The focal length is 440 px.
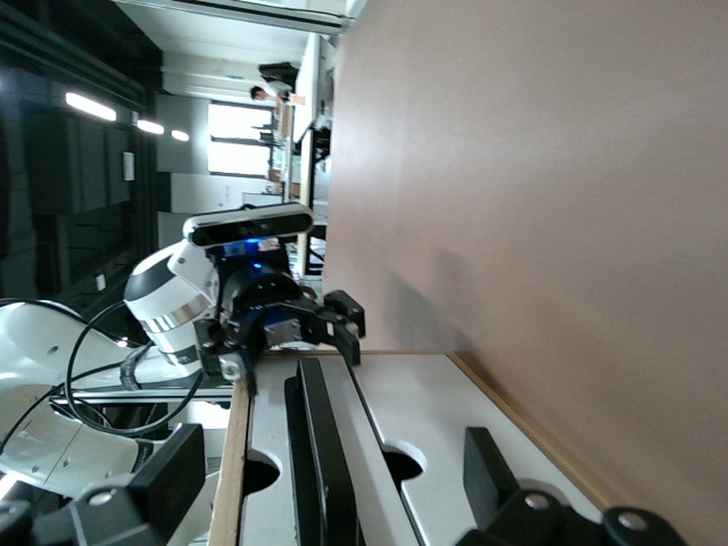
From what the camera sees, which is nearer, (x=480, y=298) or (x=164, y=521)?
(x=164, y=521)

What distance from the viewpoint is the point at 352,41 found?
1088 mm

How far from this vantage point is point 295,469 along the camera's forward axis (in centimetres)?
23.0

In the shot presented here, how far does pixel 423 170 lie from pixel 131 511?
0.499 m

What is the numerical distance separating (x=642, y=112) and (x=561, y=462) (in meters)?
0.206

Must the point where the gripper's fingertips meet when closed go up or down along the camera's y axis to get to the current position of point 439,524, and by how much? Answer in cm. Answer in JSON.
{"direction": "down", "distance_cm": 5.7}

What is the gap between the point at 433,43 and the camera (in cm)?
52.7

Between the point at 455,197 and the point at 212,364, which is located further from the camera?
the point at 455,197

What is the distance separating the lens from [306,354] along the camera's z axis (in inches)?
15.28

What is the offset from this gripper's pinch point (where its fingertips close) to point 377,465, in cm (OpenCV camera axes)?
(1.6, 4.6, 8.0)

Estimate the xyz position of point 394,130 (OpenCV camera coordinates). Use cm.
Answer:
(4.2, -22.5, 68.2)

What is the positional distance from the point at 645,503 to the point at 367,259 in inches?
25.48

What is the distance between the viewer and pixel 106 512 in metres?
0.100

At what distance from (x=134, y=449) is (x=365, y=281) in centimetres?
50.9

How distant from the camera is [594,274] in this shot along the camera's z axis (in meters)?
0.255

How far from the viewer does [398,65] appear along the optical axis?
66.6 centimetres

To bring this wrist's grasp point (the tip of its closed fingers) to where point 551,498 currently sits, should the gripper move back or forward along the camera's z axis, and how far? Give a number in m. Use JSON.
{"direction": "back", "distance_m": 0.060}

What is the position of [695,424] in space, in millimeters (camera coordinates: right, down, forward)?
(145, 66, 192)

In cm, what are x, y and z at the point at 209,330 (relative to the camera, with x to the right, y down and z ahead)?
(-13.2, 4.7, 36.8)

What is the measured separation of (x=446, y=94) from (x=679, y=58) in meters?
0.298

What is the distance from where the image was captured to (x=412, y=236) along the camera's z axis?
0.580m

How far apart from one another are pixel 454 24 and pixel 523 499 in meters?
0.488

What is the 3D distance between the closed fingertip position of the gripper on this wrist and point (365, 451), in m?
0.104

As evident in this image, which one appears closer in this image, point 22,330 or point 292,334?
point 292,334

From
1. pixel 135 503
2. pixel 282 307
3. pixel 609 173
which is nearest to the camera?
pixel 135 503

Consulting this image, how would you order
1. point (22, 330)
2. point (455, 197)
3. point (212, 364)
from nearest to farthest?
point (212, 364)
point (455, 197)
point (22, 330)

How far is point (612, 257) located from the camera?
242mm
